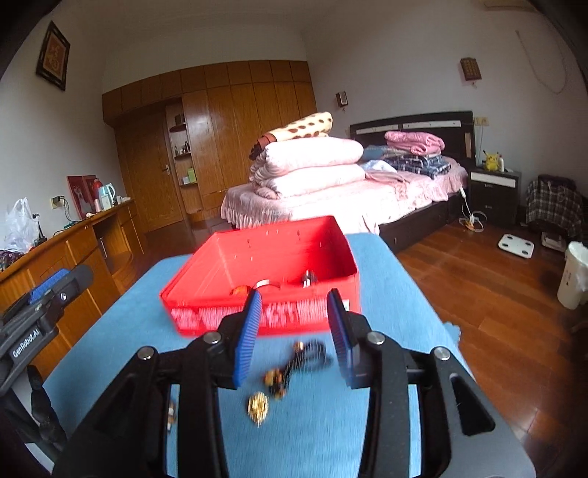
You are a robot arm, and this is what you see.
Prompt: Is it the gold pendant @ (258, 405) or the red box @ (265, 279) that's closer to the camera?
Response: the gold pendant

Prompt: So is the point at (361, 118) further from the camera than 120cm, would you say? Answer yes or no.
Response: yes

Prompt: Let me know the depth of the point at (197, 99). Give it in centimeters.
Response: around 274.8cm

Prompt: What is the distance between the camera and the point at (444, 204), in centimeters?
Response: around 151.6cm

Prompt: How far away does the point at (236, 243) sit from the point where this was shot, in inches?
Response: around 17.8in

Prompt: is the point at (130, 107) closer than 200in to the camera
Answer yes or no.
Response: yes

